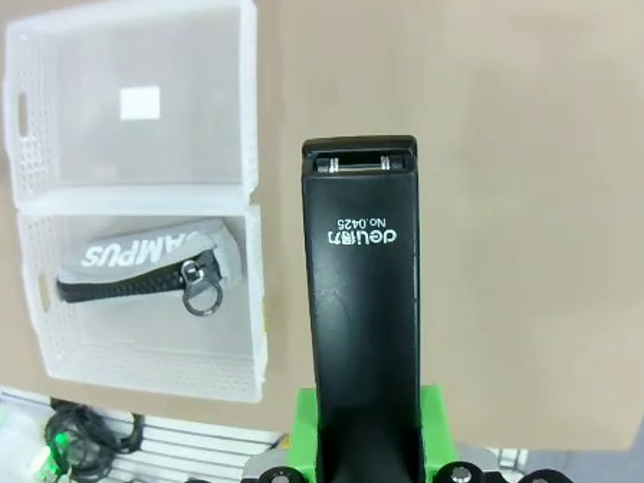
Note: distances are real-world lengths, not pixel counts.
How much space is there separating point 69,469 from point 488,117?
0.91 m

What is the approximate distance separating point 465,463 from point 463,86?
17.96 inches

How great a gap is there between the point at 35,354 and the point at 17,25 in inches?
17.82

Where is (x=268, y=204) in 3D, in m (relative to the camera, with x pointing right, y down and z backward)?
(-0.058, -0.040, -0.563)

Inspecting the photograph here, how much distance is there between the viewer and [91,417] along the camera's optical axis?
843mm

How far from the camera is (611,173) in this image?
495 millimetres

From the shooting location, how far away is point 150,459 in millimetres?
859

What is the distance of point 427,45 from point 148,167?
32.9 centimetres

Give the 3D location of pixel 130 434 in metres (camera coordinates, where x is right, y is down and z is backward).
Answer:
(-0.350, 0.339, -0.851)

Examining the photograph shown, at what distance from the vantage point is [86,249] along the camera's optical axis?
57.6 centimetres

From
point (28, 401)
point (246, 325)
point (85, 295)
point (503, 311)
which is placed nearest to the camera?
point (85, 295)

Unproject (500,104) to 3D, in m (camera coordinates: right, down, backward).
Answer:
(0.179, -0.141, -0.497)

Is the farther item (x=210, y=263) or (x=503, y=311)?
(x=503, y=311)

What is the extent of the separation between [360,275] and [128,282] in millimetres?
436

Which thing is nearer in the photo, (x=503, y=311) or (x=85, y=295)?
(x=85, y=295)

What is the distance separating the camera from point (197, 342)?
0.62 meters

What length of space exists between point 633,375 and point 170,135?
2.025 ft

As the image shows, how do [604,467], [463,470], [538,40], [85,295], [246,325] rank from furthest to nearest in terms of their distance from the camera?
[604,467] > [246,325] > [85,295] > [538,40] > [463,470]

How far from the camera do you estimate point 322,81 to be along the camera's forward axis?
51.8cm

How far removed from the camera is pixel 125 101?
0.55m

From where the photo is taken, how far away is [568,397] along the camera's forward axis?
1.868 feet

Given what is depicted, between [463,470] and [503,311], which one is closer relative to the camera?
[463,470]

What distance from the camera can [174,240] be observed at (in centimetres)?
55.8
